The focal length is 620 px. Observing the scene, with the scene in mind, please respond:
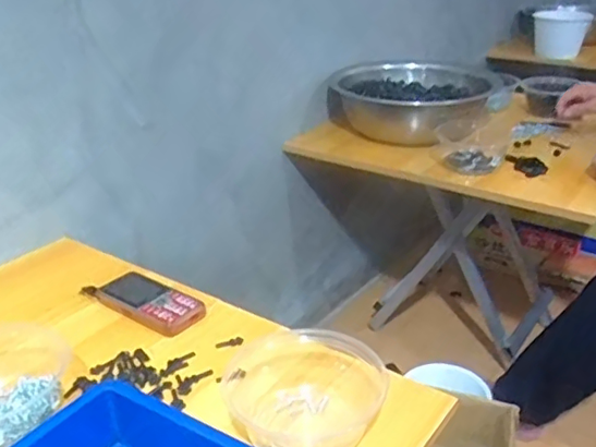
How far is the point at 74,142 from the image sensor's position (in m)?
0.876

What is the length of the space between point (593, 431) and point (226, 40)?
3.298 feet

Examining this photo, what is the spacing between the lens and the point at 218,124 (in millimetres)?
1143

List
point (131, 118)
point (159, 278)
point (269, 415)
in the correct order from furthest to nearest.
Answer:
point (131, 118)
point (159, 278)
point (269, 415)

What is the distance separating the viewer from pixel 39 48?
2.628ft

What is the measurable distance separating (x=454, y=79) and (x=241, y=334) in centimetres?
89.8

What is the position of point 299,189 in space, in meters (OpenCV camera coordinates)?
(0.003, -0.072, 1.340)

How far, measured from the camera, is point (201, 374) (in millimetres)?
611

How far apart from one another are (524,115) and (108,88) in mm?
951

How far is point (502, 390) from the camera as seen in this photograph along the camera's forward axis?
44.80 inches

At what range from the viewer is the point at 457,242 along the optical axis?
4.324ft

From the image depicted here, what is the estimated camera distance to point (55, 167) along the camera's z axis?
86.3 centimetres

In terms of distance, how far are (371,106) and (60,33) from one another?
61.3 cm

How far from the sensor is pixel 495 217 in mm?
1618

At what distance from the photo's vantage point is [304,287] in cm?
147.7

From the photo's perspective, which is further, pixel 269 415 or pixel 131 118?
pixel 131 118

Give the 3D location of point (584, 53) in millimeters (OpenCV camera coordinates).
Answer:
(911, -536, 1972)

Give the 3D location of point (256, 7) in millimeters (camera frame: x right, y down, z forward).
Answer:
(-73, -387, 1147)

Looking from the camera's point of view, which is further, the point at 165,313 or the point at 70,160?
the point at 70,160

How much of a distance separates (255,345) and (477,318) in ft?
3.537

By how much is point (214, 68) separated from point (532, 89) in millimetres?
736

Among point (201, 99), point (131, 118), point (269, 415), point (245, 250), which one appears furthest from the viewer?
point (245, 250)
